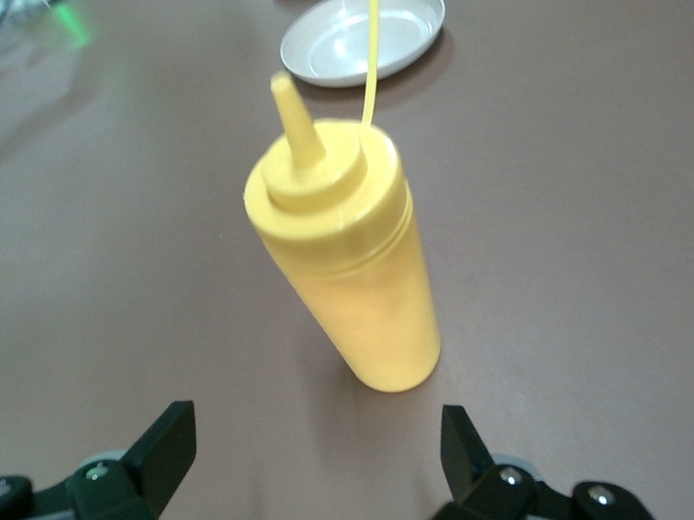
The estimated depth of pixel (677, 153) from the camera is 310 mm.
Relative to the camera, pixel (316, 445) sits at a depth of 262 mm.
Pixel (348, 431) lies at roughly 261 mm from the camera.
Of pixel (359, 259) and pixel (201, 161), nearest the camera position is pixel (359, 259).
The distance from the camera to pixel (510, 57) is 424 mm.
From the lens, pixel (651, 412) is about 225 mm away.
From pixel (677, 153) to pixel (359, 259) it is 300 mm.
From pixel (316, 445) to pixel (201, 161) it is 337 mm.
